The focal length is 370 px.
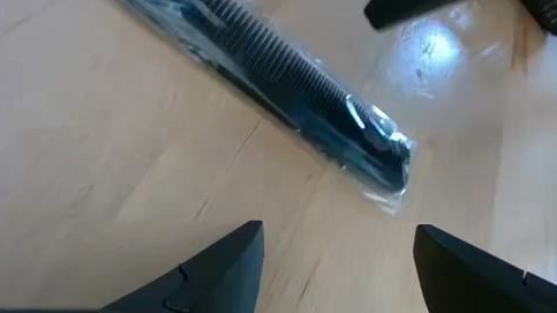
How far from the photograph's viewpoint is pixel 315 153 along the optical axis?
5.24 inches

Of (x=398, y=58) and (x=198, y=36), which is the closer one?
(x=198, y=36)

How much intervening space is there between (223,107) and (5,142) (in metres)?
0.056

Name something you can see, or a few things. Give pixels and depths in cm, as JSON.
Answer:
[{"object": "packet", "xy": [265, 72], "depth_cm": 13.3}]

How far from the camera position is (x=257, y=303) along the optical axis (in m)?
0.104

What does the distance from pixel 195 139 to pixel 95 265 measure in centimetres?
4.3

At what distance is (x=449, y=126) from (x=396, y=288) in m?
0.092

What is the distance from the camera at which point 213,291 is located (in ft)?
0.218

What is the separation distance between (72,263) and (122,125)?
37 millimetres

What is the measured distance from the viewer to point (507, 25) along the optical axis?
26.4 centimetres

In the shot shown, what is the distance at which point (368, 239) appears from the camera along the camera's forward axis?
13.2 cm

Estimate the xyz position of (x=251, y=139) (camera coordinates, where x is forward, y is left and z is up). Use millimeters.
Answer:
(122, 8, 5)

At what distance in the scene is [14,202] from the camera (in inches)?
3.36

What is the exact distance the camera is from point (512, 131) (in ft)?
0.711

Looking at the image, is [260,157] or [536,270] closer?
[260,157]

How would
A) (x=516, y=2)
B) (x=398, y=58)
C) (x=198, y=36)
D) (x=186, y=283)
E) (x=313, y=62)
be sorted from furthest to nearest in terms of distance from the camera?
(x=516, y=2) > (x=398, y=58) > (x=313, y=62) > (x=198, y=36) > (x=186, y=283)

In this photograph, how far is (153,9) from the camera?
0.119 meters

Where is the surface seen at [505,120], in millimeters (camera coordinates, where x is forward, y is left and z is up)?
(215, -136, 22)
